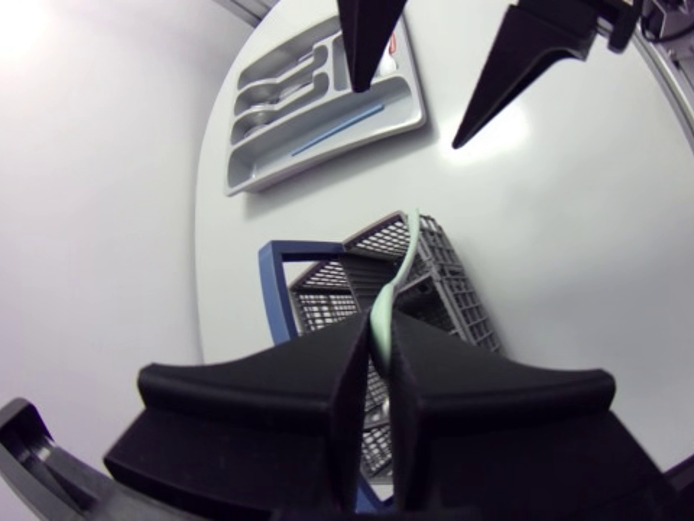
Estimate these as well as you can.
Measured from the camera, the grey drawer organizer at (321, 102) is 43.1 cm away.
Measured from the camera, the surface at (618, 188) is 24.6 cm away.
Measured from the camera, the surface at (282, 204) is 52.5 cm away.
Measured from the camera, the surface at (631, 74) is 22.5 cm away.
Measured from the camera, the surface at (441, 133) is 37.1 cm away.
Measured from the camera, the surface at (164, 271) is 63.9 cm away.
